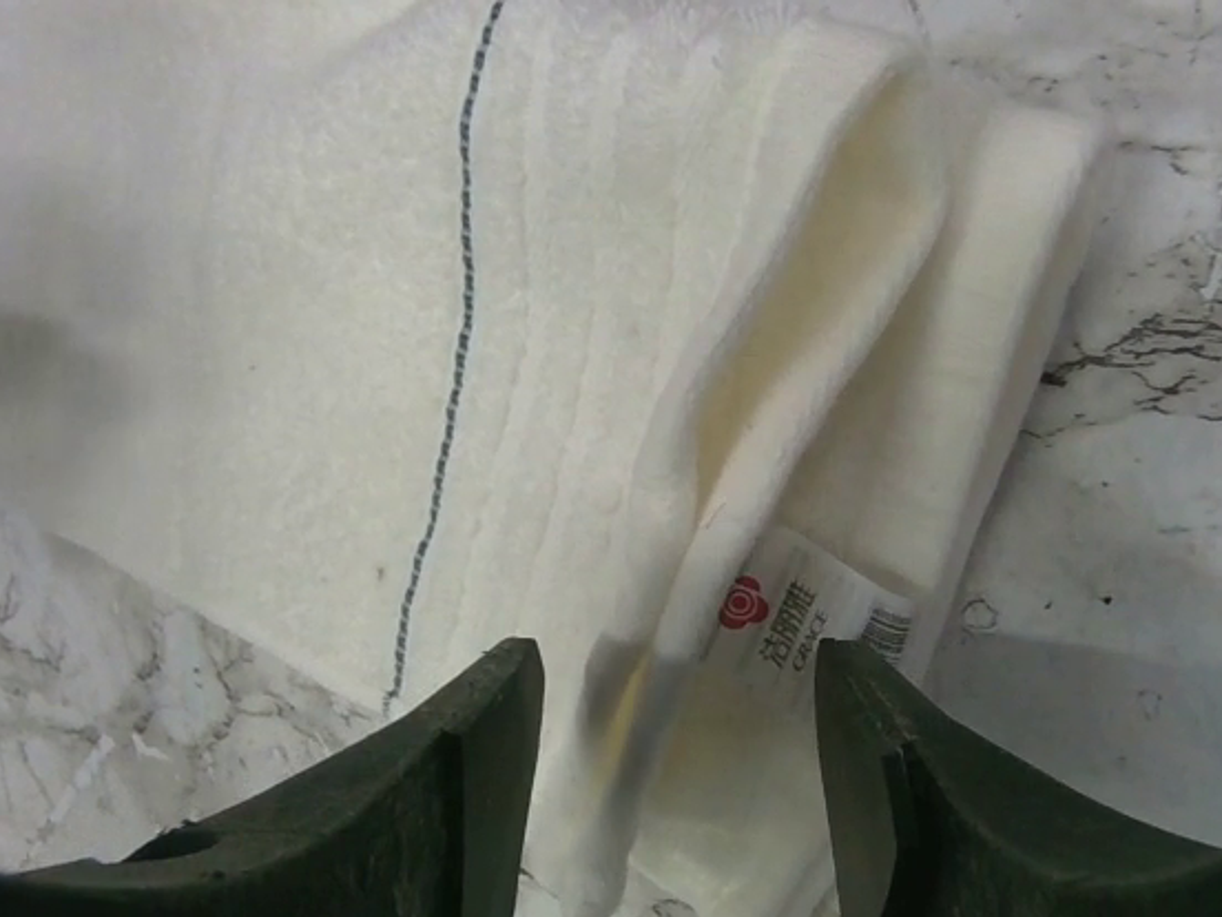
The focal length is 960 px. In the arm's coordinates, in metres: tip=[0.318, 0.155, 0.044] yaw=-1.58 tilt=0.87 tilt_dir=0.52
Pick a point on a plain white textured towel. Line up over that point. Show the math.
Plain white textured towel: pixel (421, 286)
Going straight down, the gripper lands at: (680, 656)
Offset right in the image ≈ -0.065 m
Offset up in the image ≈ 0.060 m
Image right, in the arm's axes = (cos(yaw), sin(yaw)) = (cos(-1.58), sin(-1.58)) = (-0.009, -1.000)
Image up, in the arm's axes = (-sin(yaw), cos(yaw)) = (1.000, -0.009)
Move = offset right × image right + offset up × image up = -0.065 × (-0.009, -1.000) + 0.060 × (1.000, -0.009) = (0.061, 0.064) m
New position = tip + move = (0.318, 0.155) + (0.061, 0.064) = (0.379, 0.219) m
Length of the move = √(0.061² + 0.064²) = 0.088 m
Already lined up (within 0.02 m)? 0.088 ≥ 0.02, so no
